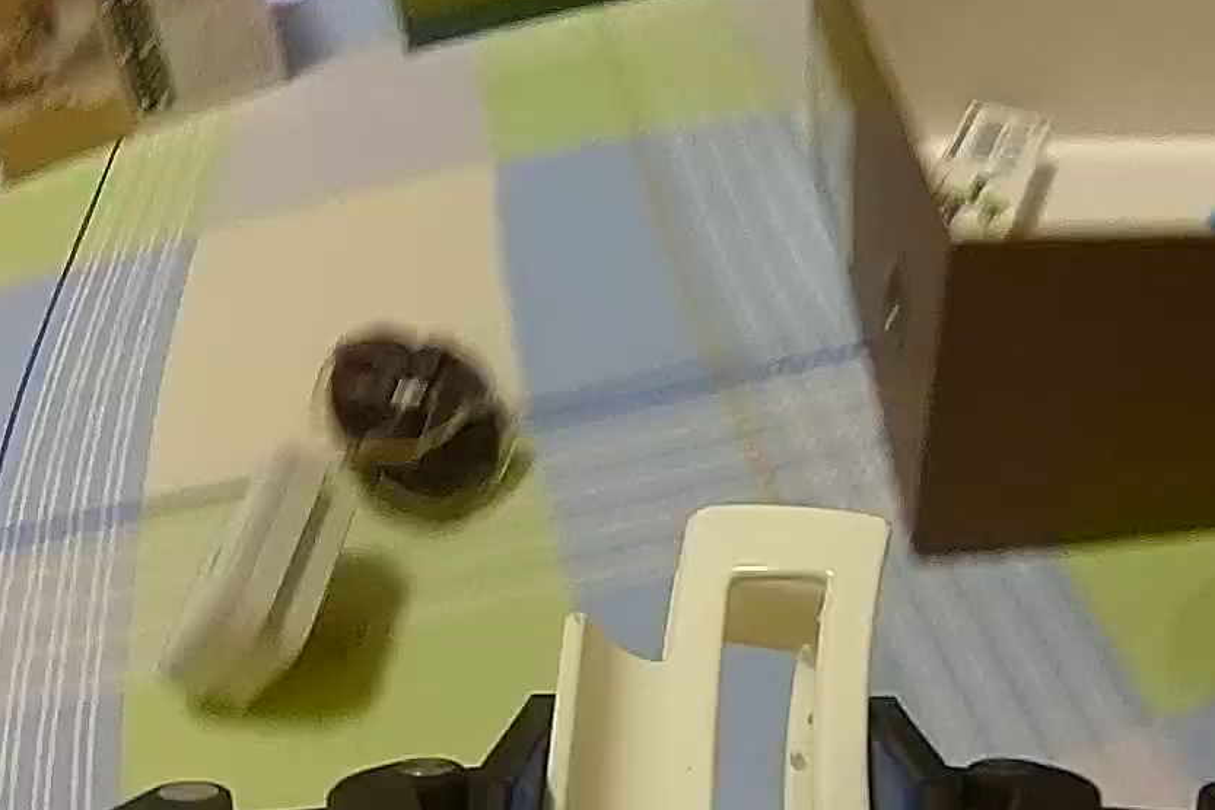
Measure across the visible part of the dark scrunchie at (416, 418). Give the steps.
Real size ≈ 6.6 cm
Opposite edges: (384, 329), (455, 512)
Size in pixels = √((455 − 384)² + (512 − 329)²) = 196 px
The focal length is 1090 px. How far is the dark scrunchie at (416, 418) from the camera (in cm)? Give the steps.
Distance from the camera = focal length × real size / size in pixels = 1090 × 6.6 / 196 = 36.7 cm
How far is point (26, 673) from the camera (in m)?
0.305
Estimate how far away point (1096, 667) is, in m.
0.298
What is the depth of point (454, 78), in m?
0.558
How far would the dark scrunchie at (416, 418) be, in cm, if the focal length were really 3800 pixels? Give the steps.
Distance from the camera = focal length × real size / size in pixels = 3800 × 6.6 / 196 = 128.0 cm
